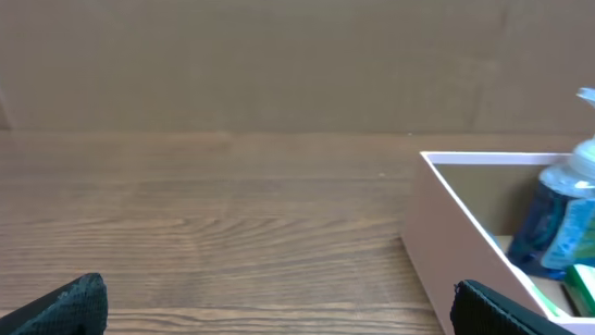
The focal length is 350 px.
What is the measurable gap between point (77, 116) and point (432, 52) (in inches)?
23.25

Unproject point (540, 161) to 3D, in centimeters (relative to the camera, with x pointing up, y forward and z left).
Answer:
(0.6, 34.6, -23.2)

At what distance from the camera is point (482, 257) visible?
0.232m

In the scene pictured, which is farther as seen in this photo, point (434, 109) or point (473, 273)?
point (434, 109)

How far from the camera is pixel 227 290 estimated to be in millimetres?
309

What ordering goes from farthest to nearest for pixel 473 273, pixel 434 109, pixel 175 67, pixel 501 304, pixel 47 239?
pixel 434 109, pixel 175 67, pixel 47 239, pixel 473 273, pixel 501 304

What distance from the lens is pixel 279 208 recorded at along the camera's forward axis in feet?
1.374

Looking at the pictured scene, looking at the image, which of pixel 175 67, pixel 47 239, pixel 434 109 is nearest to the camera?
pixel 47 239

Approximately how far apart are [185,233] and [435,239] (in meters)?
0.246

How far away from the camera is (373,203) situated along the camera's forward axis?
438mm

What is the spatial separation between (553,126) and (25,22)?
35.05 inches

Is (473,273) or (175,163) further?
(175,163)

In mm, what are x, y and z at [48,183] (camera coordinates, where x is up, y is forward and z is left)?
(-20, 441, 323)

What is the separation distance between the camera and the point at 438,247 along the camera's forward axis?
295mm

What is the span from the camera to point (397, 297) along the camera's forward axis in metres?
0.313

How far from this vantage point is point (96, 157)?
509 millimetres

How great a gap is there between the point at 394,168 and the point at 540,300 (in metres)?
0.340

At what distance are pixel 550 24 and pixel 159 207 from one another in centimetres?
64.3

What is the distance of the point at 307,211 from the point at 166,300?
0.184 metres

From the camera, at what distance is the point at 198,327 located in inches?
10.82

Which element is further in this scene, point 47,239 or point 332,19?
point 332,19

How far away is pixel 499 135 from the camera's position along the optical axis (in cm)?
64.2

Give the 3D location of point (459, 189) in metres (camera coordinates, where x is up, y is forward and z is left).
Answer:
(-0.022, 0.354, -0.159)
